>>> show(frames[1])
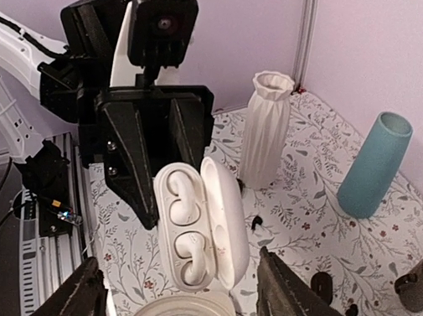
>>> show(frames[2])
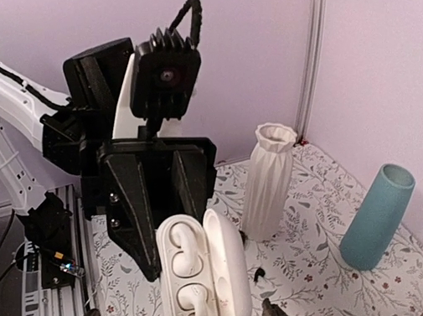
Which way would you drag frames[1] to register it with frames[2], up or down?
Down

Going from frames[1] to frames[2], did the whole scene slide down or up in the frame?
Down

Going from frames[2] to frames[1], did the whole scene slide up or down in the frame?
Up

